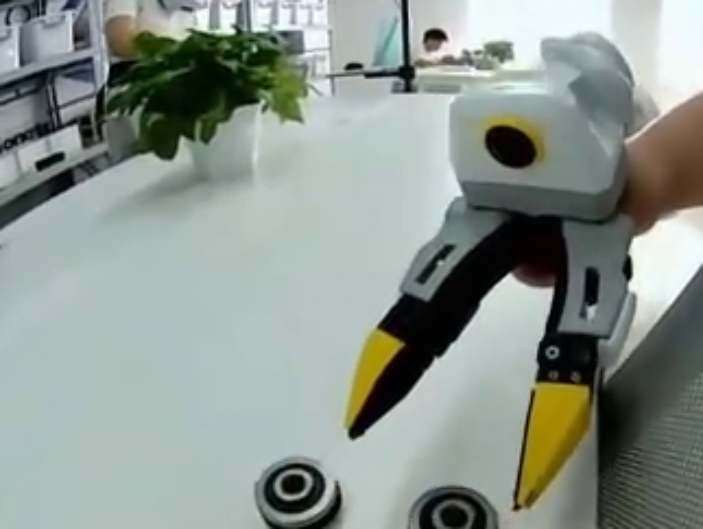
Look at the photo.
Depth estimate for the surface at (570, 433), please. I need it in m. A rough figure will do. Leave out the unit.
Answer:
0.15
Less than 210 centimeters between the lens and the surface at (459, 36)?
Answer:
no
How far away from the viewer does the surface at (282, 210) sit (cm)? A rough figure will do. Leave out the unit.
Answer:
62
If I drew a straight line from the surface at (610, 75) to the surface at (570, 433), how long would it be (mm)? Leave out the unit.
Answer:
148
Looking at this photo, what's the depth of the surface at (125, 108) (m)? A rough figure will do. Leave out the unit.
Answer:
0.70
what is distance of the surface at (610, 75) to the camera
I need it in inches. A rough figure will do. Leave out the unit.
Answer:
6
